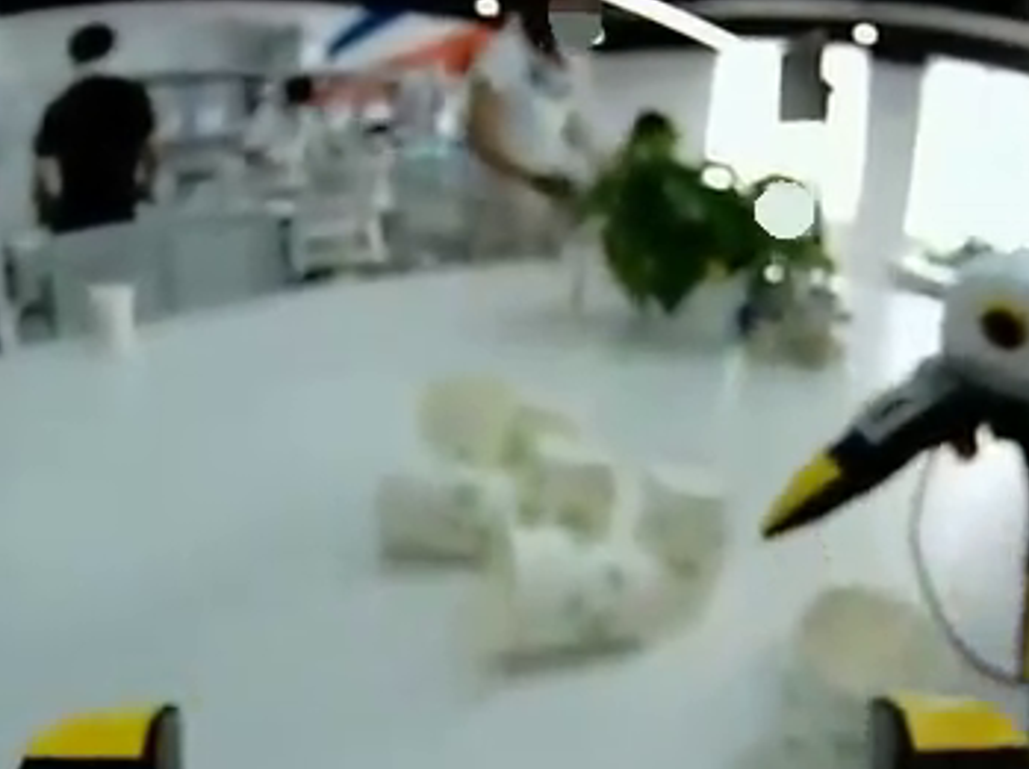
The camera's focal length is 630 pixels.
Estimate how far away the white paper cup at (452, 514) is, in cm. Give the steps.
Actual span ≈ 8.6 cm
Opposite edges: (375, 514), (511, 514)
Apparent span = 511 − 375 = 136 px
Depth = focal length × actual span ÷ apparent span = 630 × 8.6 ÷ 136 = 39.8 cm
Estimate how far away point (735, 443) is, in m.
0.606
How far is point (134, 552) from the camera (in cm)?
38.4
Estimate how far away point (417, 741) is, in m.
0.278
